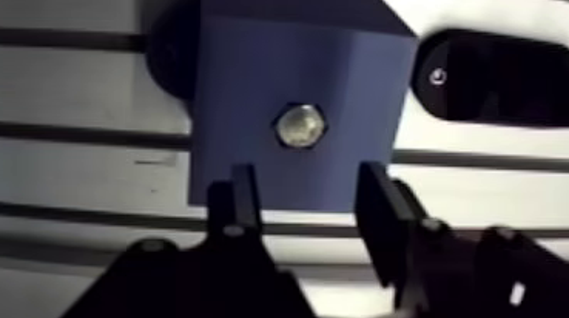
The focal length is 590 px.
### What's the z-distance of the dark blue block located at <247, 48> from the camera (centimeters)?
Approx. 19.2 cm

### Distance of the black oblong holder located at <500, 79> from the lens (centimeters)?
Approx. 25.4 cm

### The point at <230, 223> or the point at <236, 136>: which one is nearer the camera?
The point at <230, 223>

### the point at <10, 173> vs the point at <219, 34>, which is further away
The point at <10, 173>

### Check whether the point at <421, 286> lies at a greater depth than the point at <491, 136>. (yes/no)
No

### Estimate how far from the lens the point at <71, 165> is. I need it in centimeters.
Approx. 28.7 cm

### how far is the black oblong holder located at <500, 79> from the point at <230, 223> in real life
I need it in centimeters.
Approx. 16.5 cm

